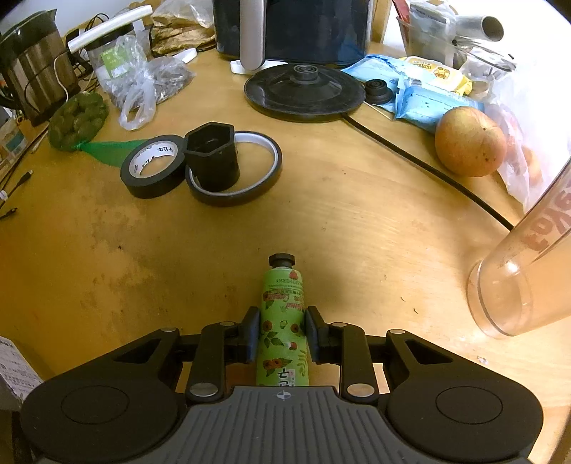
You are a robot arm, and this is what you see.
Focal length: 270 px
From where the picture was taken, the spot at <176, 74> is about 0.32m away.
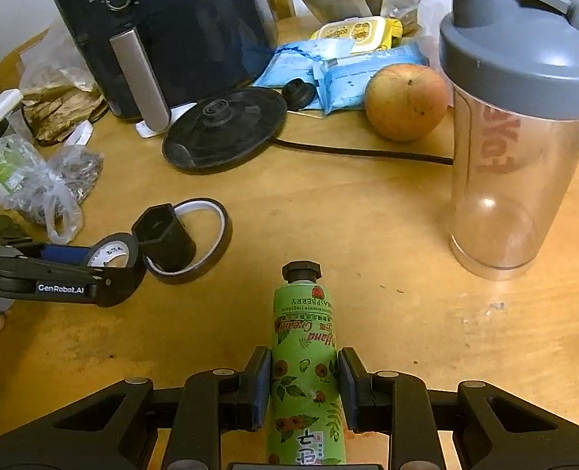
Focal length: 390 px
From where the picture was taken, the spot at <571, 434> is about 0.06m away.
